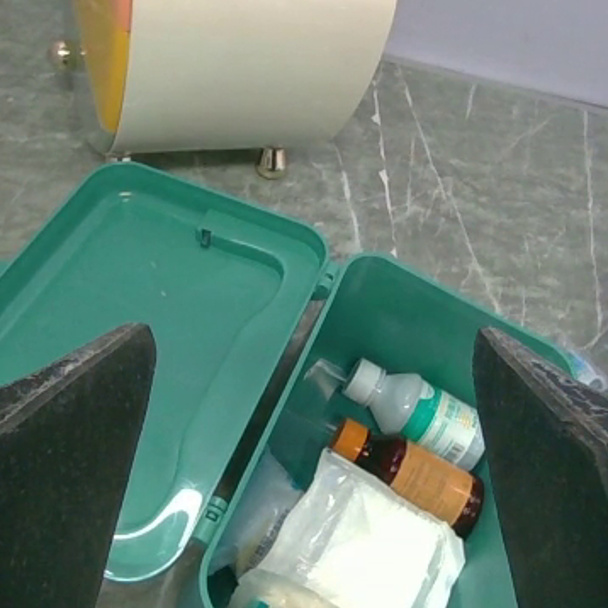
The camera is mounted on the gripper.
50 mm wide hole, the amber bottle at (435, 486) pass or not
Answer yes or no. yes
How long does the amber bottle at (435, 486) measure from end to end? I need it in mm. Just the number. 102
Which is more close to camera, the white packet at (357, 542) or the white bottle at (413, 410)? white packet
